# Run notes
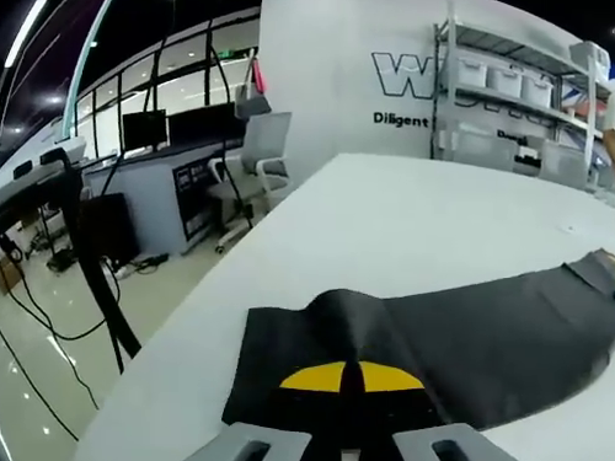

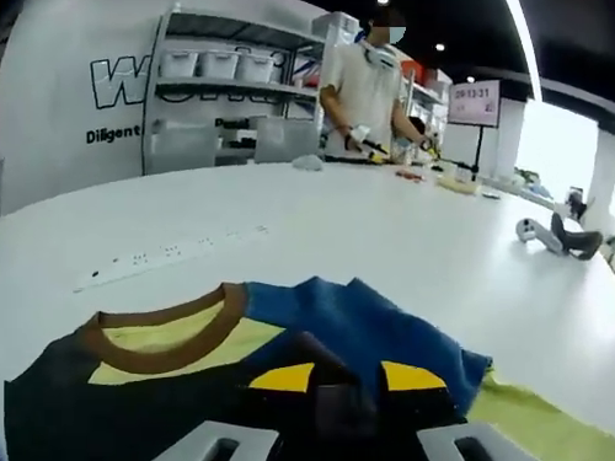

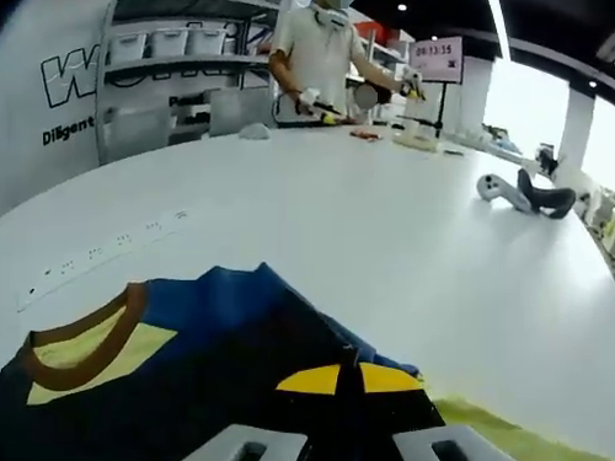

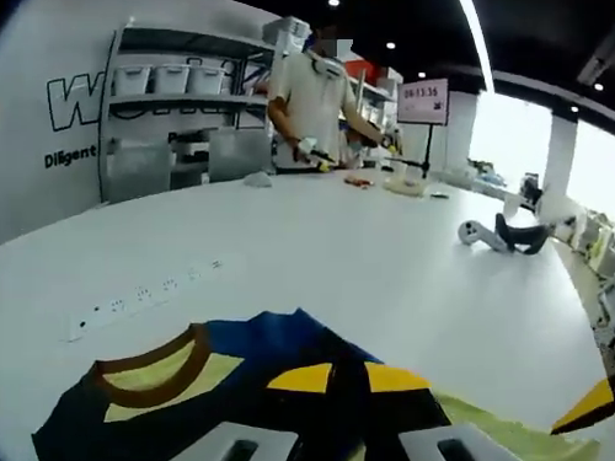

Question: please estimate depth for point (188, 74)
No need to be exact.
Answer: 1.6 m

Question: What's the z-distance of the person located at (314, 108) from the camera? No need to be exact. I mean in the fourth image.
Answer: 1.2 m

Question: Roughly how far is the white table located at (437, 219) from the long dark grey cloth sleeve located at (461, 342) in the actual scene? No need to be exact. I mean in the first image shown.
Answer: 0.2 m

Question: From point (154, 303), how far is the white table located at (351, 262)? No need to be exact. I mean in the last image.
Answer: 0.3 m

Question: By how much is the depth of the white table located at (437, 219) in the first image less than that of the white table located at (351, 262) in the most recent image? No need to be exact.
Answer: 0.1 m

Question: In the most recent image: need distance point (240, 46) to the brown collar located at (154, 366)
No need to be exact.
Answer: 2.6 m

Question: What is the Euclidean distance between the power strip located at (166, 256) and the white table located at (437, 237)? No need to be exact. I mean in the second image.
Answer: 0.4 m

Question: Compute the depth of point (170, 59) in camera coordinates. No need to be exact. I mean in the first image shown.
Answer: 2.9 m

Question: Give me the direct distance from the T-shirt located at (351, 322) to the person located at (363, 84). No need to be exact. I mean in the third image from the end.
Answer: 1.3 m

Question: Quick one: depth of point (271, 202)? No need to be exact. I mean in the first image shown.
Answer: 2.2 m

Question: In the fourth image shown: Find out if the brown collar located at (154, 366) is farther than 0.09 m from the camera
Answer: yes

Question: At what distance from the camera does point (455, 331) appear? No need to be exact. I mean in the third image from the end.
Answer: 0.2 m

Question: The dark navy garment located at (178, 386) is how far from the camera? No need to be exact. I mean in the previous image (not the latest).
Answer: 0.1 m

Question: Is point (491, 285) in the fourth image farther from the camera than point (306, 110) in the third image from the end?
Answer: no

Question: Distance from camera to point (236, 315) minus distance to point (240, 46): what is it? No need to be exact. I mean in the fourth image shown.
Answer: -1.7 m

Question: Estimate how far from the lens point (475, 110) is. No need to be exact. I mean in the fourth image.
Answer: 4.2 m

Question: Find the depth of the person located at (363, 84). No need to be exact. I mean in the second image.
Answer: 1.1 m

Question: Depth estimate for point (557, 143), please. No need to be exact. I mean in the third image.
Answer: 3.0 m

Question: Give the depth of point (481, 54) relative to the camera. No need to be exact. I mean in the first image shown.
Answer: 1.7 m

